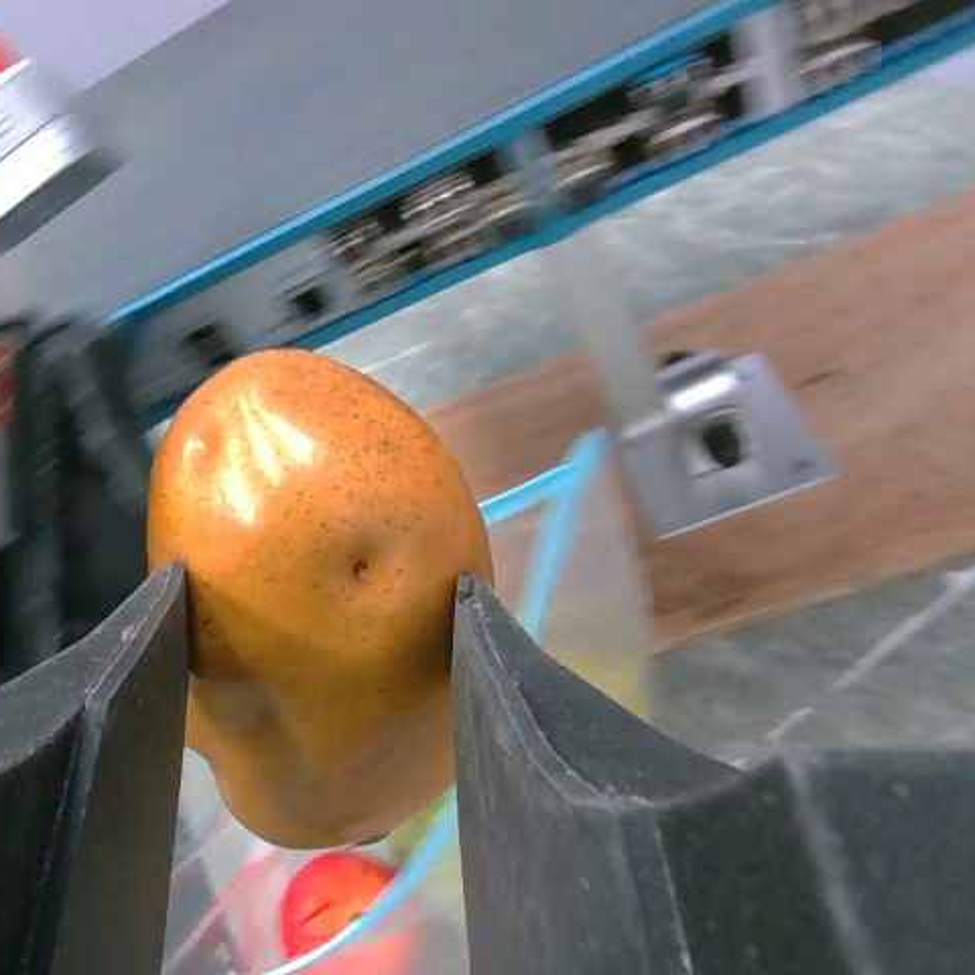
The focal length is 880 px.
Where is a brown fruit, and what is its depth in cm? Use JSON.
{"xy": [311, 506], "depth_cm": 13.5}
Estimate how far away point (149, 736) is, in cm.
10.7
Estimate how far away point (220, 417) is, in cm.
14.6
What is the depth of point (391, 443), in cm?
14.4
